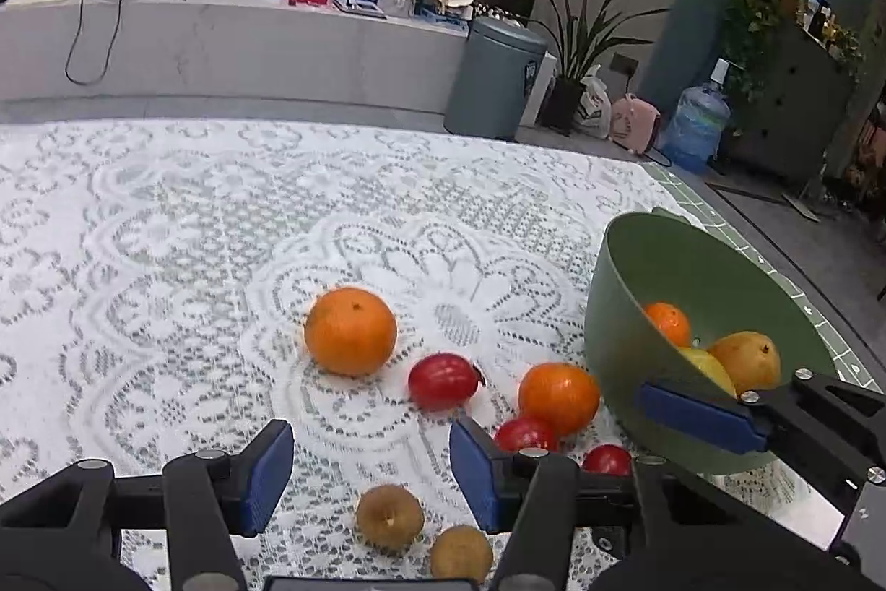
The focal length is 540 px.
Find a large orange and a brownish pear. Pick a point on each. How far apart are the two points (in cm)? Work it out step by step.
Large orange: pixel (349, 330), depth ≈ 26.6 cm
Brownish pear: pixel (750, 356), depth ≈ 28.0 cm
Difference across the image ≈ 25.3 cm
Depth difference = 28.0 − 26.6 = 1.4 cm
Straight-line distance = √(difference across the image² + depth difference²) = √(25.3² + 1.4²) = 25.3 cm
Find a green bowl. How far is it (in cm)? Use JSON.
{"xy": [654, 259], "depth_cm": 36.3}
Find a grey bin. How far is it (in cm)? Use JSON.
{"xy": [497, 72], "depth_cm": 154.4}
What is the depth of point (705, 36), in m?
2.117
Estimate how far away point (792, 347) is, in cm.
30.6
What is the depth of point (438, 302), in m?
0.346
